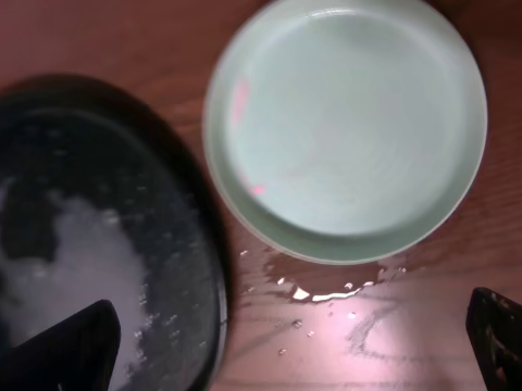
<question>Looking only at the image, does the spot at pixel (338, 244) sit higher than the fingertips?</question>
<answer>yes</answer>
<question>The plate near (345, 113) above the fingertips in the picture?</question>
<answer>yes</answer>
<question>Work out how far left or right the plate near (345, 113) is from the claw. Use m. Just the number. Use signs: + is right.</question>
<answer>0.044</answer>
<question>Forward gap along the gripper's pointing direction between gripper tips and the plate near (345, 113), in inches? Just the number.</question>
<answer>7.2</answer>
